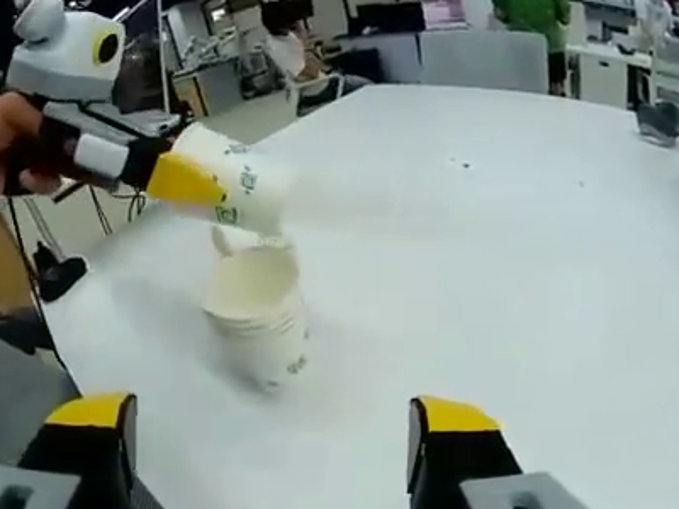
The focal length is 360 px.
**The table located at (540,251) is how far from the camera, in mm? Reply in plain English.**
Along the camera's viewing axis, the table located at (540,251) is 373 millimeters out.

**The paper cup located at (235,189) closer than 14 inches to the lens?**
Yep.

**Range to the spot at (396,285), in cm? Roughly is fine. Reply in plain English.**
From the viewpoint of this photo, the spot at (396,285) is 37 centimeters away.

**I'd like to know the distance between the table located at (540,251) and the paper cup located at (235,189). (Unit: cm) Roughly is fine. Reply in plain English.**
Measured in 3D, the distance from the table located at (540,251) to the paper cup located at (235,189) is 34 centimeters.

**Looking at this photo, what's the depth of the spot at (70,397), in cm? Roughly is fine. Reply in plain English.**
The spot at (70,397) appears at a camera distance of 28 centimeters.

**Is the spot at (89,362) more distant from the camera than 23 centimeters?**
Yep.

